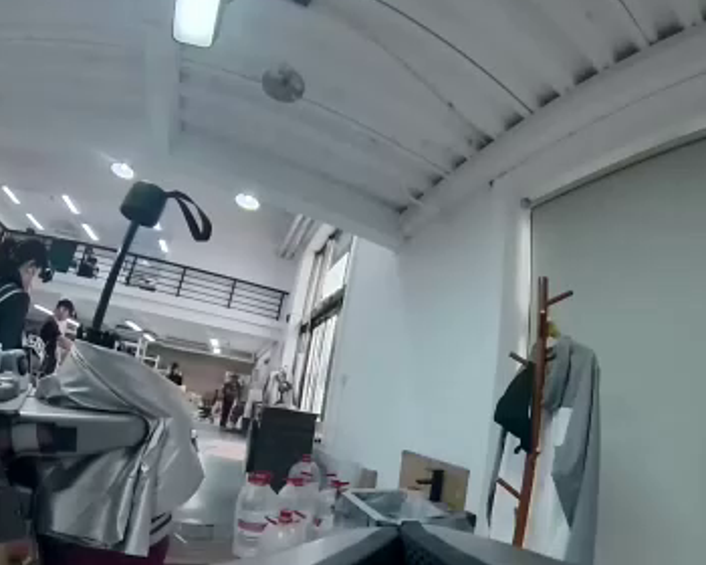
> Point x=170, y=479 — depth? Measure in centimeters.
21.3 centimeters.
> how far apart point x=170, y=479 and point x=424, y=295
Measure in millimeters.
2015 millimeters.
